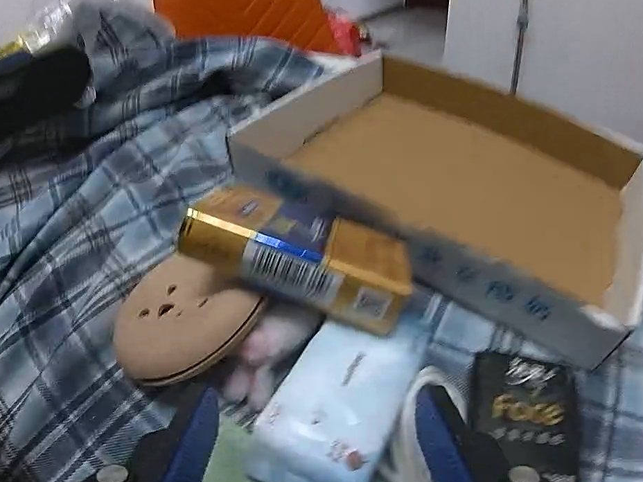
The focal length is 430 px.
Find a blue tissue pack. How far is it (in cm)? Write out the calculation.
Pixel: (341, 416)
Edge pixels: (285, 376), (393, 427)
Size in the image = √((393 − 285)² + (427 − 376)²) = 119 px
Physical size ≈ 4.1 cm
Depth = focal length × physical size ÷ size in the image = 430 × 4.1 ÷ 119 = 14.8 cm
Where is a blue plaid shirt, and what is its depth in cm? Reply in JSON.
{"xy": [37, 250], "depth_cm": 23.7}
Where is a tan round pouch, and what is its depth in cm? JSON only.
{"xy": [182, 322], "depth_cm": 16.4}
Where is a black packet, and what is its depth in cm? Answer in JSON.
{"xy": [524, 416], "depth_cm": 14.2}
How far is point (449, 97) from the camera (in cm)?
31.7
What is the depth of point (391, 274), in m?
0.15
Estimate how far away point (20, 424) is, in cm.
15.7
